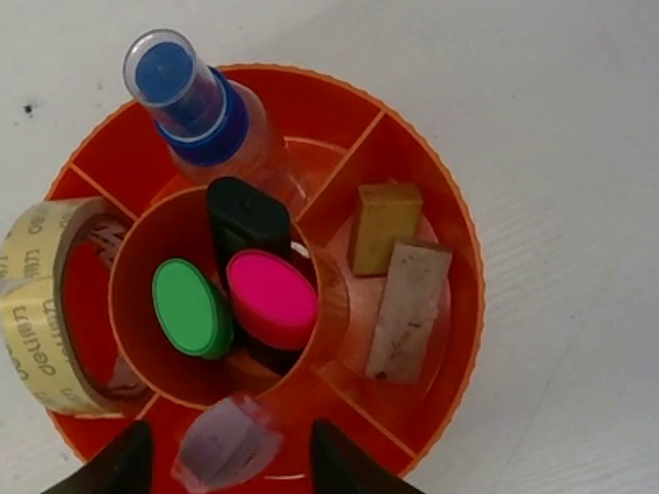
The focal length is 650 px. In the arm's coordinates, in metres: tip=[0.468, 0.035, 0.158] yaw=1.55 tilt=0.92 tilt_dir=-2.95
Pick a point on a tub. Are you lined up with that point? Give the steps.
Tub: at (437, 417)
Spot straight below the gripper: (252, 414)
Offset right in the image ≈ 0.047 m
Offset up in the image ≈ -0.004 m
Image right, in the arm's axes = (cos(yaw), sin(yaw)) = (cos(1.55), sin(1.55)) = (0.021, 1.000)
Image up, in the arm's axes = (-sin(yaw), cos(yaw)) = (-1.000, 0.021)
Move = offset right × image right + offset up × image up = 0.047 × (0.021, 1.000) + (-0.004) × (-1.000, 0.021) = (0.005, 0.047) m
Goal = tip + move = (0.468, 0.035) + (0.005, 0.047) = (0.473, 0.082) m
Distance to move = √(0.005² + 0.047²) = 0.047 m
Lined up (within 0.02 m)? 0.047 ≥ 0.02, so no
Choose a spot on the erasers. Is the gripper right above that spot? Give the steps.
Erasers: at (407, 311)
Spot straight below the gripper: (252, 414)
Offset right in the image ≈ 0.038 m
Offset up in the image ≈ 0.031 m
Image right, in the arm's axes = (cos(yaw), sin(yaw)) = (cos(1.55), sin(1.55)) = (0.021, 1.000)
Image up, in the arm's axes = (-sin(yaw), cos(yaw)) = (-1.000, 0.021)
Move = offset right × image right + offset up × image up = 0.038 × (0.021, 1.000) + 0.031 × (-1.000, 0.021) = (-0.030, 0.039) m
Goal = tip + move = (0.468, 0.035) + (-0.030, 0.039) = (0.438, 0.074) m
Distance to move = √((-0.030)² + 0.039²) = 0.049 m
Lined up (within 0.02 m)? 0.049 ≥ 0.02, so no
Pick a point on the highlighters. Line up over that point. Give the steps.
Highlighters: at (273, 296)
Spot straight below the gripper: (252, 414)
Offset right in the image ≈ 0.005 m
Offset up in the image ≈ 0.031 m
Image right, in the arm's axes = (cos(yaw), sin(yaw)) = (cos(1.55), sin(1.55)) = (0.021, 1.000)
Image up, in the arm's axes = (-sin(yaw), cos(yaw)) = (-1.000, 0.021)
Move = offset right × image right + offset up × image up = 0.005 × (0.021, 1.000) + 0.031 × (-1.000, 0.021) = (-0.031, 0.006) m
Goal = tip + move = (0.468, 0.035) + (-0.031, 0.006) = (0.437, 0.041) m
Distance to move = √((-0.031)² + 0.006²) = 0.032 m
Lined up to begin with (within 0.02 m)? 0.032 ≥ 0.02, so no
